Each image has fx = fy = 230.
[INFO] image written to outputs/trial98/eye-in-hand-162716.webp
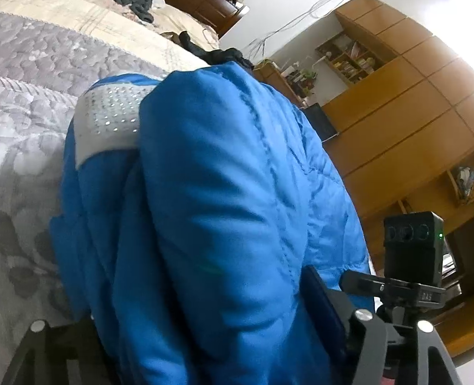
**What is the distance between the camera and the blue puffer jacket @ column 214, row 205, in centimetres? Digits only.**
6.3

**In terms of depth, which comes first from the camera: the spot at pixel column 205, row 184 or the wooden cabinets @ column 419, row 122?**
spot at pixel column 205, row 184

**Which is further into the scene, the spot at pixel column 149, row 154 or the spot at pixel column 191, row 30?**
spot at pixel column 191, row 30

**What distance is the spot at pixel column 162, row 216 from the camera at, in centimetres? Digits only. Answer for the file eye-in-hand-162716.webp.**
6.4

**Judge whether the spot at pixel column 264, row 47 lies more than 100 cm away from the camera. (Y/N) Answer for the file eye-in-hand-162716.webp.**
Y.

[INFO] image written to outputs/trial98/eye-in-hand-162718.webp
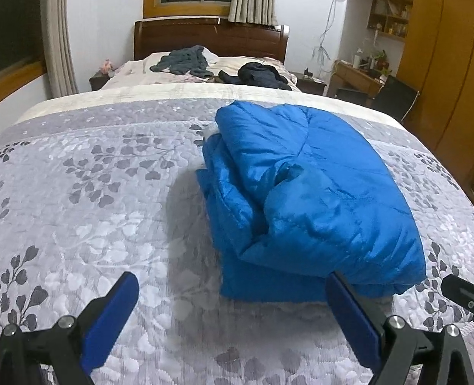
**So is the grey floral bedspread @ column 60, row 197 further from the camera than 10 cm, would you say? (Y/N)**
Y.

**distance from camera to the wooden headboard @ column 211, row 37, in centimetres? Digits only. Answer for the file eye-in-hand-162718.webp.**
239.5

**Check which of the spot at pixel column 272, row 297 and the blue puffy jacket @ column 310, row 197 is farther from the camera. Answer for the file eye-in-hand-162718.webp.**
spot at pixel column 272, row 297

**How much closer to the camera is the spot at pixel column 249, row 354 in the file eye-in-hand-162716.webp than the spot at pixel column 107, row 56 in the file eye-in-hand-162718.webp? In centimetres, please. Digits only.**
233.1

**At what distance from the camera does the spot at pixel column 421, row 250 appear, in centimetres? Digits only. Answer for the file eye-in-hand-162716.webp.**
16.8

